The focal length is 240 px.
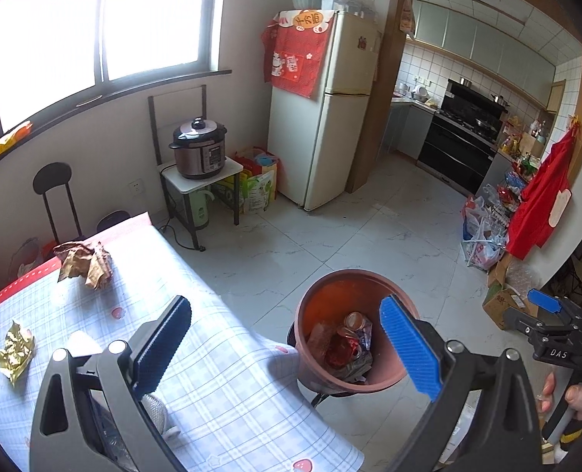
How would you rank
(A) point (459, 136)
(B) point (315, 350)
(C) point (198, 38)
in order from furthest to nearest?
(A) point (459, 136)
(C) point (198, 38)
(B) point (315, 350)

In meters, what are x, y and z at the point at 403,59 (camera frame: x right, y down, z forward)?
(1.662, -2.563, 2.439)

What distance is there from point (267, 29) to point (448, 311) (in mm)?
2153

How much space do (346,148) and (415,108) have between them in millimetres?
1713

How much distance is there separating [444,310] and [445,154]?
2.097 meters

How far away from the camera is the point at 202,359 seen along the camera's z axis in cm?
28.9

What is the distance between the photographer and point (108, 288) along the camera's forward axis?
34.8 centimetres

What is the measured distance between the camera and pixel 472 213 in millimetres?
1772

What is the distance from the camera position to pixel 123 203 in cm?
119.0

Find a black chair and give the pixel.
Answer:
[53, 177]

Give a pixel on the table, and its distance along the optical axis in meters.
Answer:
[217, 390], 0.263 meters

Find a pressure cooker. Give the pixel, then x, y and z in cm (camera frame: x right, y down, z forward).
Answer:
(200, 149), at (-42.8, -40.7, 101.2)

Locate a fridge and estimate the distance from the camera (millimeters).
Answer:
(325, 113), 1203 millimeters

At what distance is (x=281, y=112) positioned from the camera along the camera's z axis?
1.418 metres

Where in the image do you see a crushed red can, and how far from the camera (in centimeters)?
(342, 347), 50.4 centimeters

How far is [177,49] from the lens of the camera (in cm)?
99.0

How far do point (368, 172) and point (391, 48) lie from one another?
115.6 cm

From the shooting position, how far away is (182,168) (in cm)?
109.9

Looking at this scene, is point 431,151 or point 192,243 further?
point 431,151

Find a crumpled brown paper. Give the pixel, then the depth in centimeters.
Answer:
(84, 261), 31.9 centimeters

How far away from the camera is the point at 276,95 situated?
1367 millimetres

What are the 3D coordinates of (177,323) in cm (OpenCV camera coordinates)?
(-4.9, 3.9, 9.0)

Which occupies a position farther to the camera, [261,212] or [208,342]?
[261,212]
